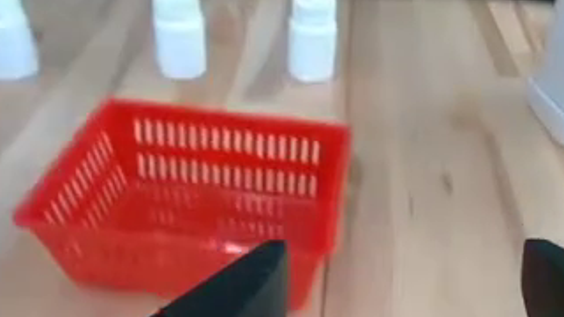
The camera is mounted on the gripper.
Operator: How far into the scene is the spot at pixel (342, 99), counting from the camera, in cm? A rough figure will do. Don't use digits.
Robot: Forty-eight centimetres
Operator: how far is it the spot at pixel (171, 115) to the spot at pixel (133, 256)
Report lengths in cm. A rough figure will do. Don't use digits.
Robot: Eleven centimetres
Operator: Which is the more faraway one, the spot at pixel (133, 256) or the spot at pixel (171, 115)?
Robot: The spot at pixel (171, 115)
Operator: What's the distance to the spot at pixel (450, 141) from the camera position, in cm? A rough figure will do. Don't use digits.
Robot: Forty-four centimetres
